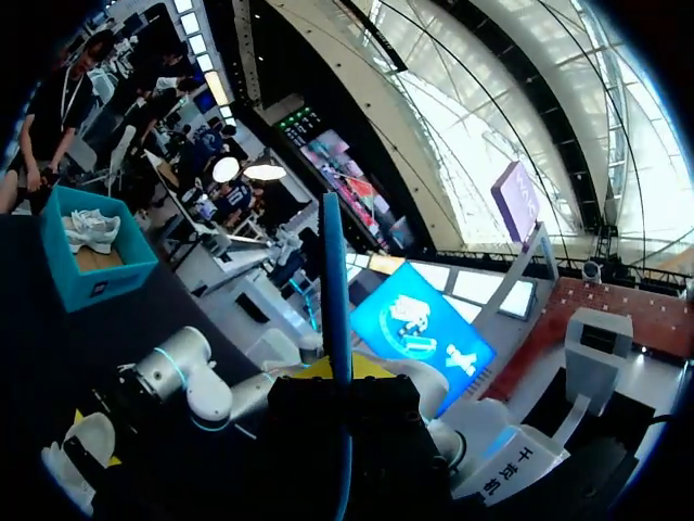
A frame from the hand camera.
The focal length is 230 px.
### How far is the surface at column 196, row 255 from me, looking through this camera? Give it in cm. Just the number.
216.1

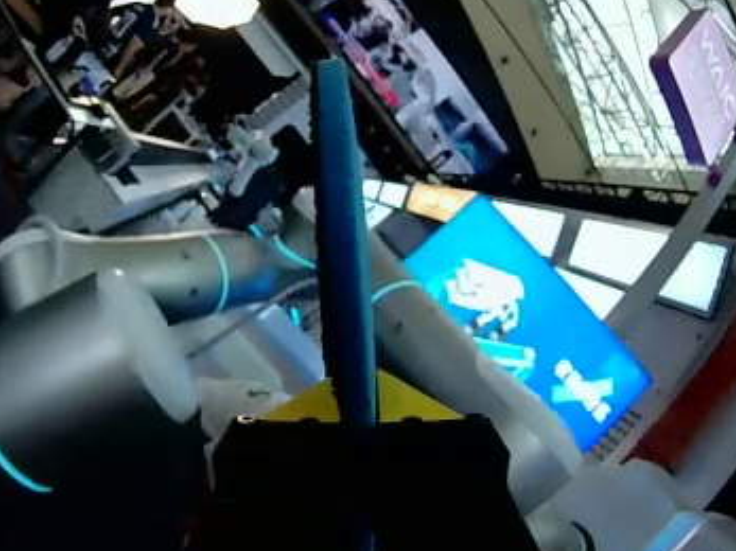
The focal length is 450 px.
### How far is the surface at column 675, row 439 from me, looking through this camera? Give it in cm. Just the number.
173.5

